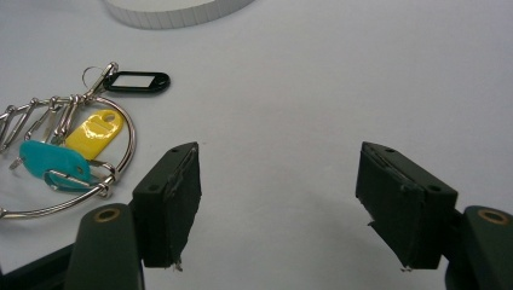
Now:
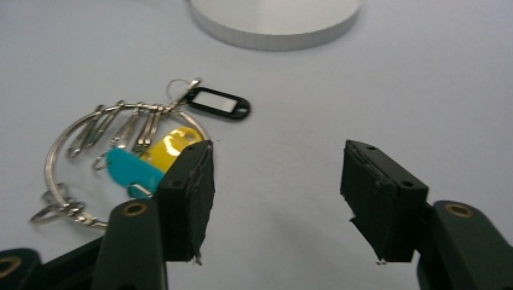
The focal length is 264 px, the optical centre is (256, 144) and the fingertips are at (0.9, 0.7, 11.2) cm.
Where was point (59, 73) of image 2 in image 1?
out of view
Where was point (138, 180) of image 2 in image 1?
[55, 166]
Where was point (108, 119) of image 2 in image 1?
[21, 118]
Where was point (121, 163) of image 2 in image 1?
[36, 153]
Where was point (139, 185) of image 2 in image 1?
[56, 170]
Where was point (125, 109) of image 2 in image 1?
[38, 106]
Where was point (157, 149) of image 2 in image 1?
[75, 135]
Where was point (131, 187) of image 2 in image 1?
[48, 174]
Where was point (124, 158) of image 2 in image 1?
[38, 149]
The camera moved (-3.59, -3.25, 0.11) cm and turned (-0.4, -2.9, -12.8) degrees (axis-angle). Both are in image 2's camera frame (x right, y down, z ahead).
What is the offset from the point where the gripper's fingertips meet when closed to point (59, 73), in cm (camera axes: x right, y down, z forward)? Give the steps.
Match in image 1: out of view, so can't triangulate
Depth by eye: about 21.0 cm
Right of the camera: about -15.8 cm
Down from the camera: about -5.8 cm
From the fingertips = (right, down, depth) - fingertips = (-15.8, -5.8, 21.0) - (0.9, 0.7, 11.2) = (-16.7, -6.5, 9.8) cm
Would the fingertips close on that exact spot? no
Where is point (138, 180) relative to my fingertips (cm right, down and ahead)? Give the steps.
Match in image 1: (55, 166)
Lens distortion: small
Corrected for the turn = (55, 166) rotated by (0.4, 2.9, 12.8) degrees = (76, 121)
Disparity in x = 76 - 138 = -62 px
Pixels from centre = 76 - 256 = -180 px
Depth = (focal length * move right - pixels from centre * move ahead) / disparity = (264 * (-3.59) - (-180) * 0.11) / (-62) = (-947.76 - (-19.8)) / (-62) = -927.96 / (-62) = 15.0 cm
Right of the camera = (x - centre x) * depth / focal length = (138 - 256) * 15.0 / 264 = -6.7 cm
Down from the camera = (y - centre y) * depth / focal length = (180 - 144) * 15.0 / 264 = 2.0 cm
From the fingertips = (right, down, depth) - fingertips = (-6.7, 2.0, 15.0) - (0.9, 0.7, 11.2) = (-7.6, 1.3, 3.8) cm
Would the fingertips close on that exact spot? no
